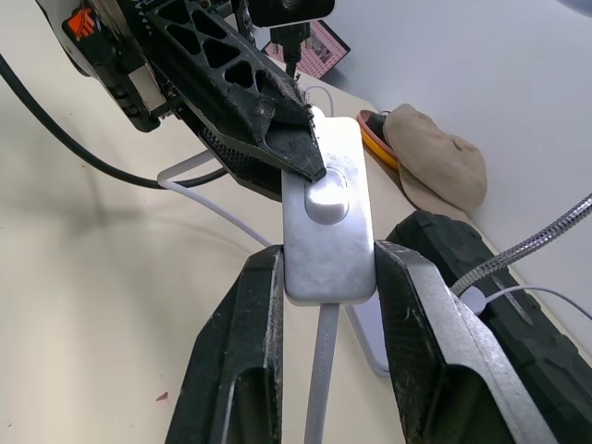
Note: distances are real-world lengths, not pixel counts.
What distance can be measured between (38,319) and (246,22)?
17.3cm

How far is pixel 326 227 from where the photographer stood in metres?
0.099

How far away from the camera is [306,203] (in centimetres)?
10.0

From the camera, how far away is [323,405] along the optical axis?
4.05 inches

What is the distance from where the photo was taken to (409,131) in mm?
604

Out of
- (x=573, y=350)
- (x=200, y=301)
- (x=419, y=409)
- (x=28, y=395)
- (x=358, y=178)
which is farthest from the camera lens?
(x=573, y=350)

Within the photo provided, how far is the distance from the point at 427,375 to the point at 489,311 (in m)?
0.313

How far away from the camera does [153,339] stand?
20.4 cm

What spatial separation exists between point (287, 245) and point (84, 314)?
150mm

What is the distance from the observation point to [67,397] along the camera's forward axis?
16.4 cm

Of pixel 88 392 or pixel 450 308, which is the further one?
pixel 88 392

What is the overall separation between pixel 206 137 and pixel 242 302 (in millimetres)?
83

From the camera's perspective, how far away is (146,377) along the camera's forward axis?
18.8 centimetres

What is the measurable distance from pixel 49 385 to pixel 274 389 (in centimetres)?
15.4

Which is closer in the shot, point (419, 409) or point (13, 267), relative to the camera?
point (419, 409)

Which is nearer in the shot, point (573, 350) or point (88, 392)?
point (88, 392)

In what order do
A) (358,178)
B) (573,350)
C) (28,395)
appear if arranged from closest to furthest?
(358,178) → (28,395) → (573,350)

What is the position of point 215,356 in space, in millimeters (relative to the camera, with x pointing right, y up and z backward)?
(-13, -23, -62)

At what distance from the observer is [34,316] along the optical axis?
179mm

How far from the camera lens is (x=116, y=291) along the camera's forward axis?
0.210 metres

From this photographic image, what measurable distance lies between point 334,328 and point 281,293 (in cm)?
2.2

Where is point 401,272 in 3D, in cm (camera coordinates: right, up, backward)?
(2.4, -1.1, -7.8)

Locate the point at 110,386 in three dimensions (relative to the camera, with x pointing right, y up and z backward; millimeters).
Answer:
(-88, -80, -176)
